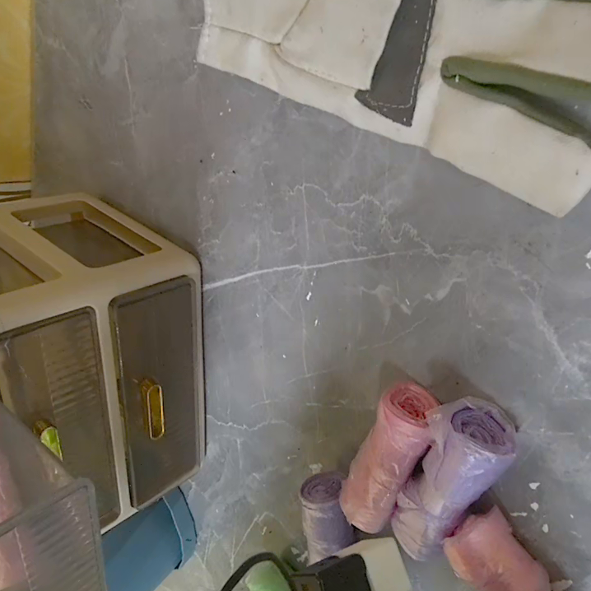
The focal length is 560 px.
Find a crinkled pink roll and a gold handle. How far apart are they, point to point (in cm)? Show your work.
Crinkled pink roll: pixel (395, 444), depth: about 31.9 cm
Gold handle: pixel (149, 386), depth: about 42.2 cm
Gap in the image plane: about 18.4 cm
Depth gap = 42.2 - 31.9 = 10.3 cm
Total distance = sqrt(gap in the image plane^2 + depth gap^2) = sqrt(18.4^2 + 10.3^2) = 21.1 cm
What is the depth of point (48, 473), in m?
0.268
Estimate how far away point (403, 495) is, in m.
0.333
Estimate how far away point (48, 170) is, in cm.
53.1
